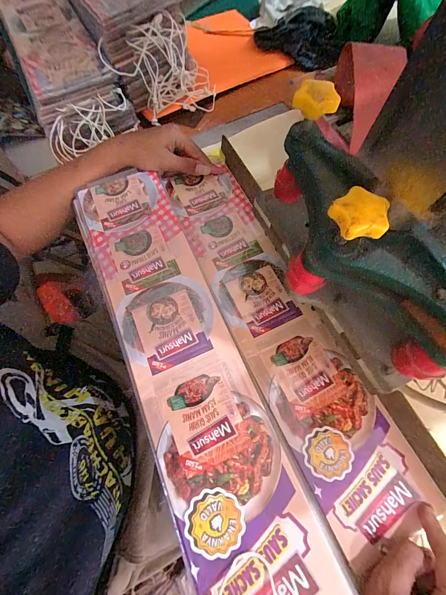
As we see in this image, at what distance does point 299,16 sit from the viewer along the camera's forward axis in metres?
0.555

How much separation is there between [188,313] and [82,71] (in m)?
0.454

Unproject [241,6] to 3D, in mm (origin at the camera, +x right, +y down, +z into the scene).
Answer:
(51, -794, 717)

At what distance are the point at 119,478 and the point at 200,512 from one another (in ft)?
0.437

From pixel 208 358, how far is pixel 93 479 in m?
0.186

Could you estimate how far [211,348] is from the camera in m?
0.332

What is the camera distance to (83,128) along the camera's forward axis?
1.519ft

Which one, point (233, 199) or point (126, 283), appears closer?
point (126, 283)

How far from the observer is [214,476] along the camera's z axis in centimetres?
28.4

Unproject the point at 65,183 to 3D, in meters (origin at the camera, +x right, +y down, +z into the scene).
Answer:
(-0.257, -0.186, 0.430)

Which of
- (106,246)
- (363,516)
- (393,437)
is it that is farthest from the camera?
(106,246)

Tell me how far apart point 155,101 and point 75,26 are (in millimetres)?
228

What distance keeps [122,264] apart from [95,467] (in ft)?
0.820

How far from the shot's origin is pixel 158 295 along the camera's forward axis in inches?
14.12

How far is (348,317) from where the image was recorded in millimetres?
285

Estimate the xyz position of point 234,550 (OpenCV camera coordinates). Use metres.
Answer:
(0.010, 0.231, 0.261)

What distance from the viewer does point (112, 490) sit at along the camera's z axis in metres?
0.325

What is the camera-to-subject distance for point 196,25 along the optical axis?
0.656m

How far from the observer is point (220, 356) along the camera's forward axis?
328 millimetres

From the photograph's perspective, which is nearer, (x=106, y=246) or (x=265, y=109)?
(x=106, y=246)

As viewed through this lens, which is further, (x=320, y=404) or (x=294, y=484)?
(x=320, y=404)

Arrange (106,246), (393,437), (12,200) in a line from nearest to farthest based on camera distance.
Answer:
(393,437) < (106,246) < (12,200)

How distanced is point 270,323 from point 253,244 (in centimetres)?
12.7
